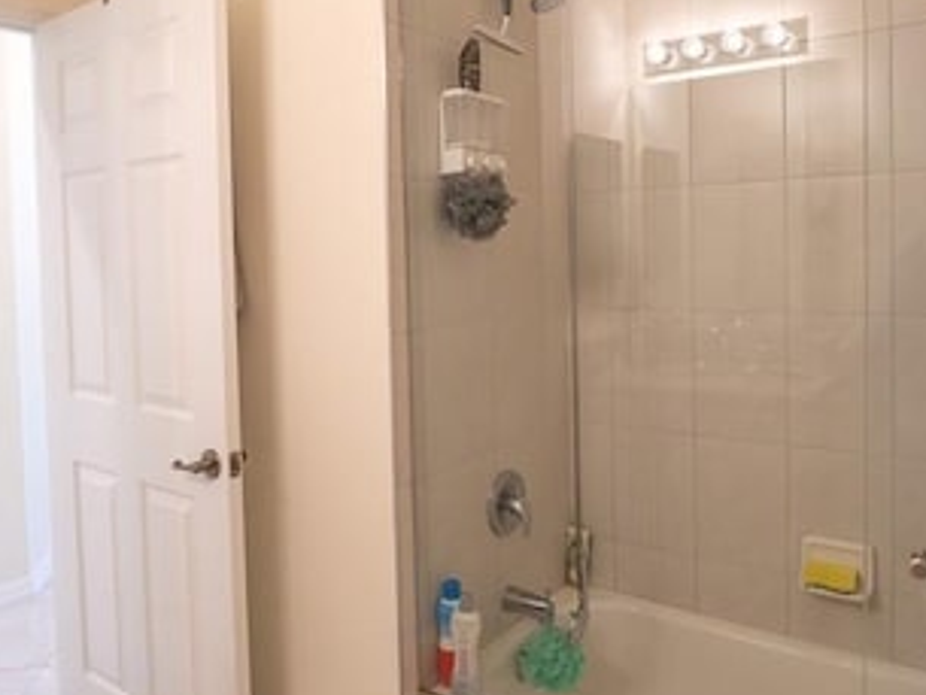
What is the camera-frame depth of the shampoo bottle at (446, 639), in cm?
161.0
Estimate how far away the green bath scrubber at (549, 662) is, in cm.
176.6
